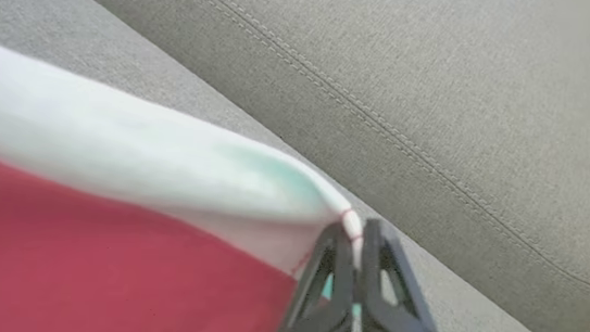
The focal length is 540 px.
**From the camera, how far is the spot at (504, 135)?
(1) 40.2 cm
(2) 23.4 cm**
1

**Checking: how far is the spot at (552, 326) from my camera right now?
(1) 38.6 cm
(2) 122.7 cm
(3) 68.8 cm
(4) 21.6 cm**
1

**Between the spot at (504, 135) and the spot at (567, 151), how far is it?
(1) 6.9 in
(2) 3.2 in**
2

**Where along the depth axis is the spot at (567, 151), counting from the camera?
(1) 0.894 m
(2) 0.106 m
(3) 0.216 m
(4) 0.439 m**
4

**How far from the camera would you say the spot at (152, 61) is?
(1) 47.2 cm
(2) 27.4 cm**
2

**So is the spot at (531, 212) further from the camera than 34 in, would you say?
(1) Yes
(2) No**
2

